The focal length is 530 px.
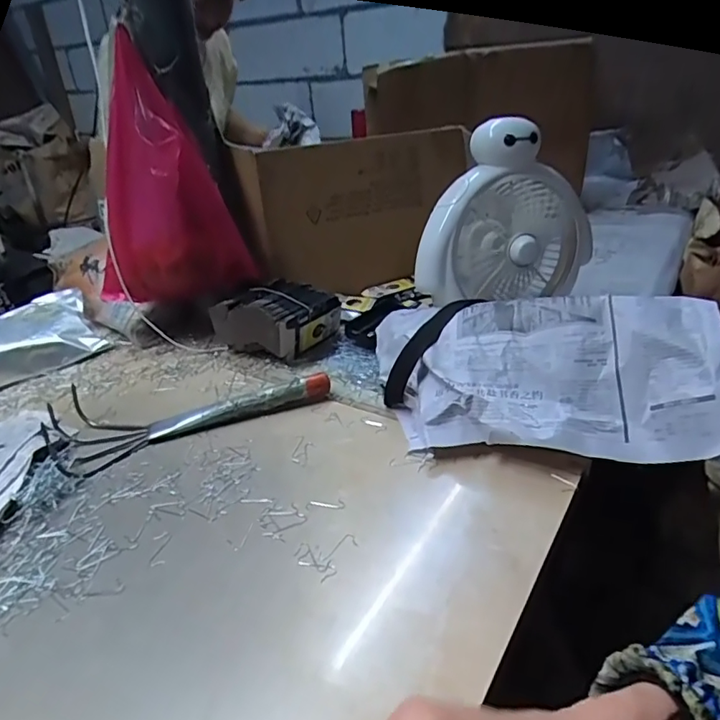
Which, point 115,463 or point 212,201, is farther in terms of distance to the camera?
point 212,201

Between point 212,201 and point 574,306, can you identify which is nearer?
point 574,306

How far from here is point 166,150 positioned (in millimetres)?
672

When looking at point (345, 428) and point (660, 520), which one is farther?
point (660, 520)

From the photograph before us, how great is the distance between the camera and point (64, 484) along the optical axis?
1.714ft

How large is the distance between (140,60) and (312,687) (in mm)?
717

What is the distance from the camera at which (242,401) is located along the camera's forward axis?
2.013 feet

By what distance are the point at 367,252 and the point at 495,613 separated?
0.64m

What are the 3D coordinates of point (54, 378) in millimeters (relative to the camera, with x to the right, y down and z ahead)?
(-425, 25, 738)

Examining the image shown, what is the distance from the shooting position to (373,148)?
31.05 inches

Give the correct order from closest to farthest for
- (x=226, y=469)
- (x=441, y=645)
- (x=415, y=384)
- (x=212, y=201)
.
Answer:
(x=441, y=645) → (x=226, y=469) → (x=415, y=384) → (x=212, y=201)

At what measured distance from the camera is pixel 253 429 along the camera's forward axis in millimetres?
596

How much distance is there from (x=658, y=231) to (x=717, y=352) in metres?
0.73

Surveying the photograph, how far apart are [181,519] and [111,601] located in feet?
0.29

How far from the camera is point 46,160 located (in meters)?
2.44

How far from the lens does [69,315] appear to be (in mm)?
822

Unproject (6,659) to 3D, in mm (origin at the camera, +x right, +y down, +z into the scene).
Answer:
(-250, 212, 376)

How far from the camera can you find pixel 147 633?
15.15 inches

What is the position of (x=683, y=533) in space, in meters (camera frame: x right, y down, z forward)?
(0.472, 0.252, 0.774)

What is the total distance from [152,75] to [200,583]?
0.61 meters

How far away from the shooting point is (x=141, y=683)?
1.157 feet

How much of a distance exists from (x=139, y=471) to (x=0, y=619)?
172 millimetres

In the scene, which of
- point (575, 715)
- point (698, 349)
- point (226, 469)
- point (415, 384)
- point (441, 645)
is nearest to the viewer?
point (575, 715)
